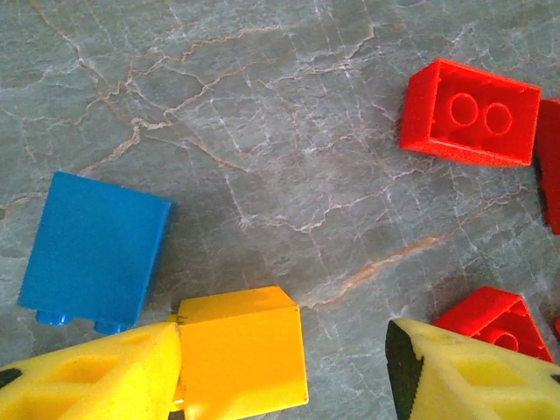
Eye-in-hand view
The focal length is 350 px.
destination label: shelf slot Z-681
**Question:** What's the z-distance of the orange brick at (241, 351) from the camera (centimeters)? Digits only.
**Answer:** 10.3

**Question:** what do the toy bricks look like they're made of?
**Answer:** hard, shiny plastic

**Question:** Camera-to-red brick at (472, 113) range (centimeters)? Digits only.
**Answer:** 13.3

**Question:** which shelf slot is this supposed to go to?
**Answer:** slot Z-681

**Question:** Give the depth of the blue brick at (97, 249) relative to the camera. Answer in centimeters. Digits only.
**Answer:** 9.6

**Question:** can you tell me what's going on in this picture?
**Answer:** a gripper with two yellow fingers is over a grey stone-look surface with cracks and veins, where blue, yellow and red toy bricks are scattered around.

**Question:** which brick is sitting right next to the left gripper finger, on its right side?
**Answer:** the yellow brick is right next to the left gripper finger.

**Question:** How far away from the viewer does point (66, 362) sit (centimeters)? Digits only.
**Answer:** 7.1

